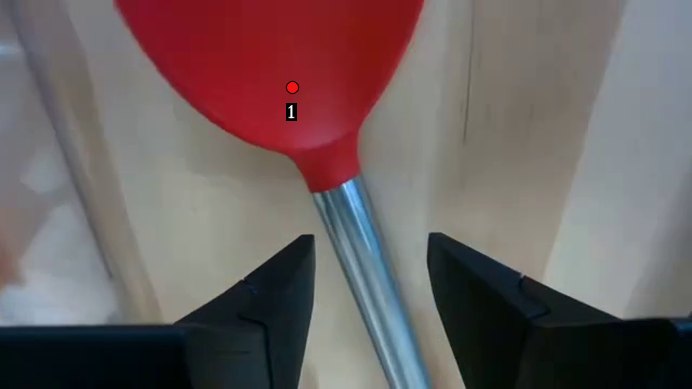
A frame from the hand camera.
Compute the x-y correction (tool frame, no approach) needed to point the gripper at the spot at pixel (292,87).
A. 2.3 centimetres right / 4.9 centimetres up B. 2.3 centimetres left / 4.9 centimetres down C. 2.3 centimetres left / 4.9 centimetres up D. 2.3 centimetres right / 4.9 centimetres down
C. 2.3 centimetres left / 4.9 centimetres up
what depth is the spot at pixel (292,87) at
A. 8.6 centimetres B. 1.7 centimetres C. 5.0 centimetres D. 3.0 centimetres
A. 8.6 centimetres
